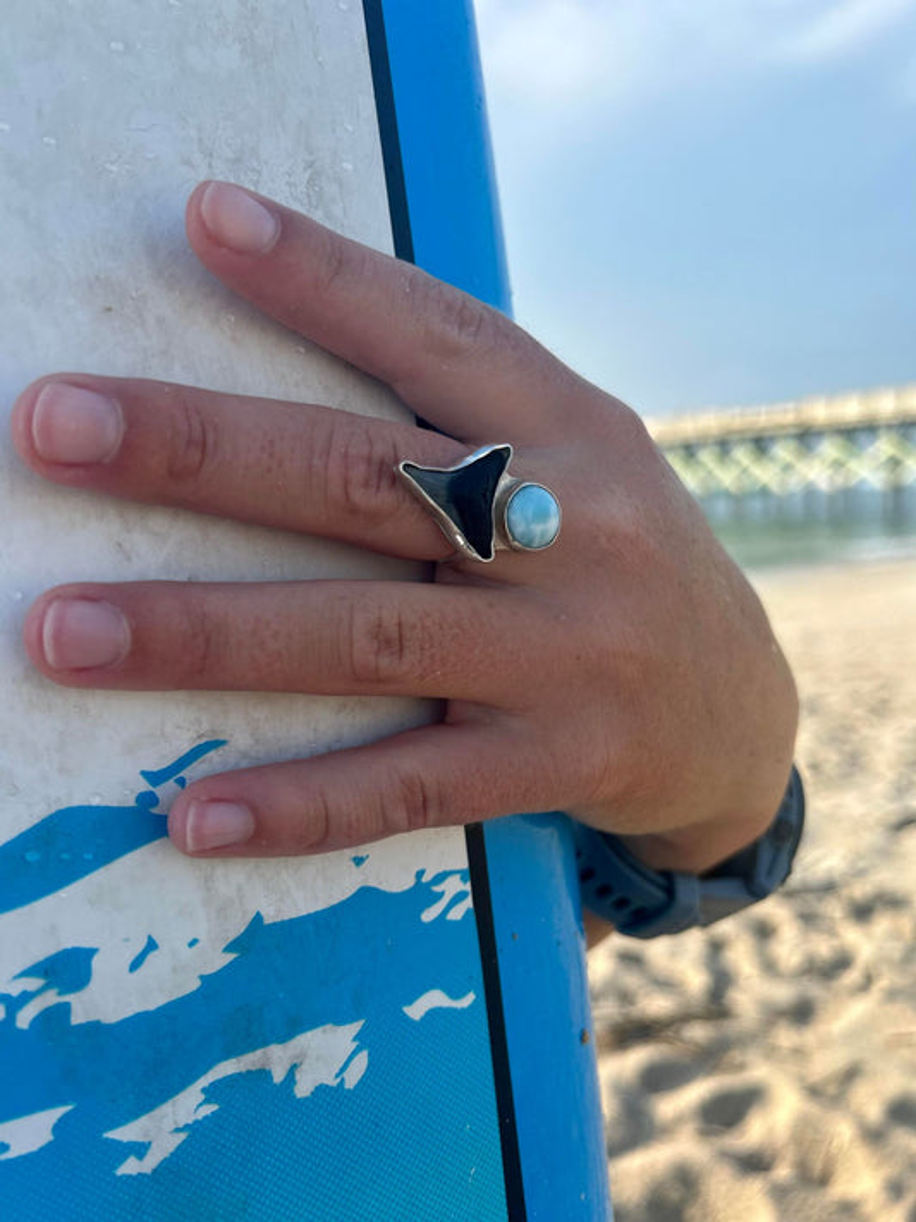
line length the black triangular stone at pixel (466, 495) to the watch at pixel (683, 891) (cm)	15.2
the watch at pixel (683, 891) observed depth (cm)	35.2
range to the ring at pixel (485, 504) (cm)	24.0
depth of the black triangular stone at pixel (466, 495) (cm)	24.0
